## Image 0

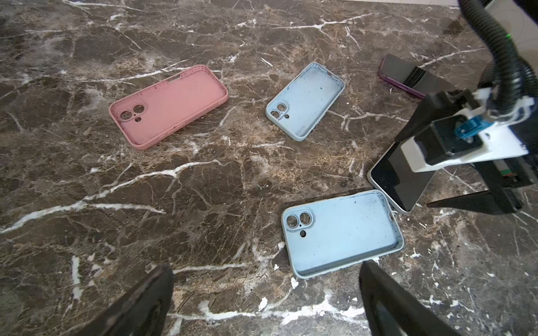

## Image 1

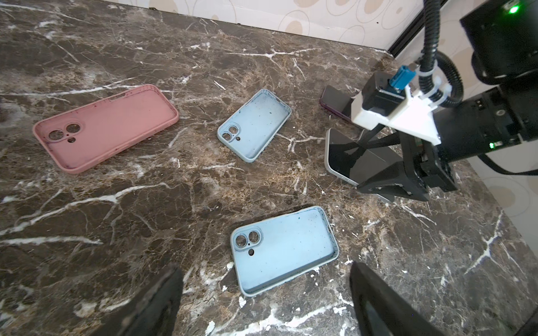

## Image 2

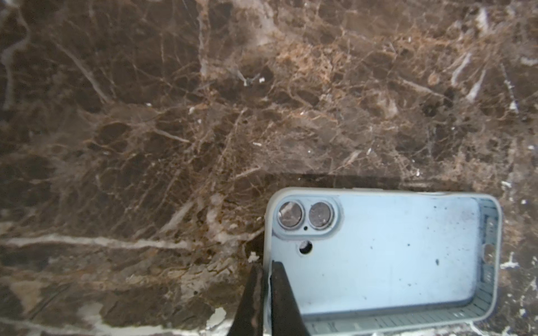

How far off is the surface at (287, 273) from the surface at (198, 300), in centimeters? about 4.9 centimeters
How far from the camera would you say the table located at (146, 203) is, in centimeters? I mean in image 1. about 23.1 centimeters
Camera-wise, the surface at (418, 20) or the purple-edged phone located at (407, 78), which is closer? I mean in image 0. the purple-edged phone located at (407, 78)
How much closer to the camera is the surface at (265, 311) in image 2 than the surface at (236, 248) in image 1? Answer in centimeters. 14.1 centimeters
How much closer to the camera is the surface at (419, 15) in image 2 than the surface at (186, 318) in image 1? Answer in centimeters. 8.1 centimeters
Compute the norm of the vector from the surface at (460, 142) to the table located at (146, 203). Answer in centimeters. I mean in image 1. about 35.8 centimeters
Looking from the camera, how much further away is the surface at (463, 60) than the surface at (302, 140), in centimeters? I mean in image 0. about 14.4 centimeters
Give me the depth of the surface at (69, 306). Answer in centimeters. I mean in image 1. about 17.6 centimeters
